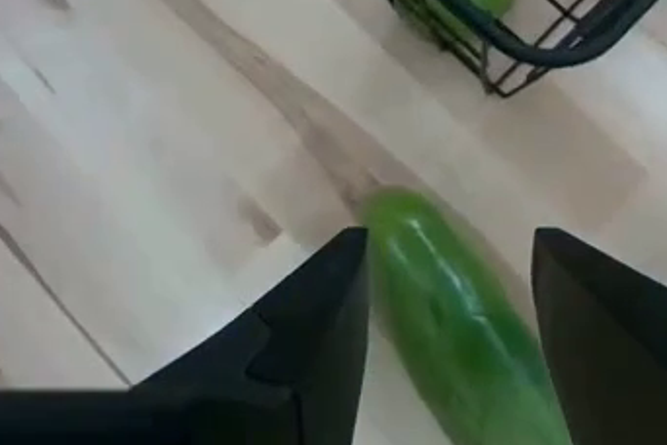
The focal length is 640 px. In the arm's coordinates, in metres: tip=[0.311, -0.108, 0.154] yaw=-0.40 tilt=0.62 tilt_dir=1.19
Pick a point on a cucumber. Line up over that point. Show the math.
Cucumber: at (459, 344)
Spot straight below the gripper: (440, 292)
Gap right in the picture ≈ 0.006 m
Gap up in the picture ≈ -0.018 m
Picture right, in the arm's axes = (cos(yaw), sin(yaw)) = (cos(-0.40), sin(-0.40)) = (0.921, -0.389)
Picture up, in the arm's axes = (-sin(yaw), cos(yaw)) = (0.389, 0.921)
Move = gap right * picture right + gap up * picture up = 0.006 * (0.921, -0.389) + (-0.018) * (0.389, 0.921) = (-0.001, -0.019) m
Target = tip + move = (0.311, -0.108) + (-0.001, -0.019) = (0.310, -0.127) m
Distance to move = sqrt((-0.001)^2 + (-0.019)^2) = 0.019 m
Lined up already (within 0.02 m)? 0.019 < 0.02, so yes
